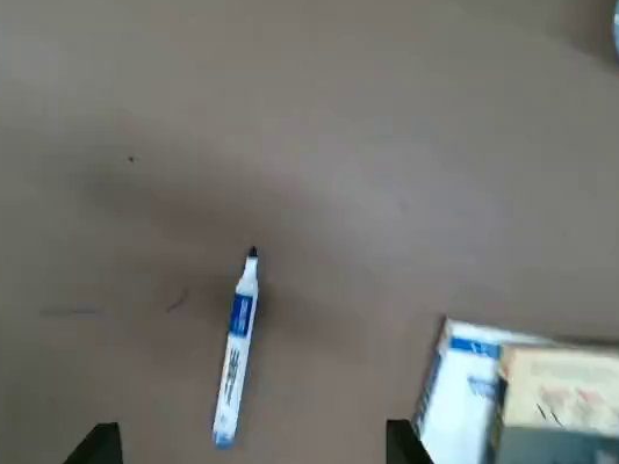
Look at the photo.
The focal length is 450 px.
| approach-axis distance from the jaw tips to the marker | 0.14 m. |
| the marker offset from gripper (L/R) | 0.02 m to the left. |
